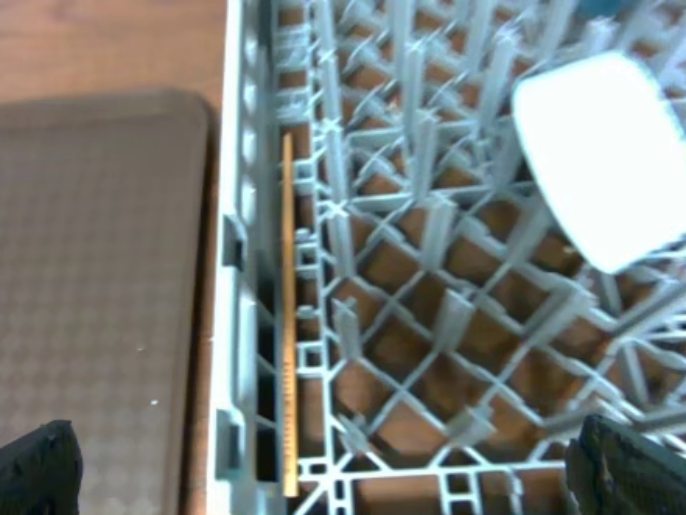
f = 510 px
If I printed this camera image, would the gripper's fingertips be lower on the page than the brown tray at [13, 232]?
yes

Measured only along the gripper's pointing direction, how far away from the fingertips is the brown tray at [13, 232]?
11.3 inches

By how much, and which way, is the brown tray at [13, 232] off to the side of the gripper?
left 9.2 inches

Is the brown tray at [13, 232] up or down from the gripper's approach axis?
down

